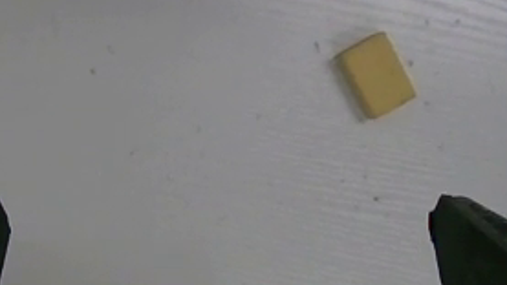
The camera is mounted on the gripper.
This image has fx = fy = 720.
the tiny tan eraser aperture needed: 2.4 cm
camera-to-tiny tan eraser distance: 30.8 cm
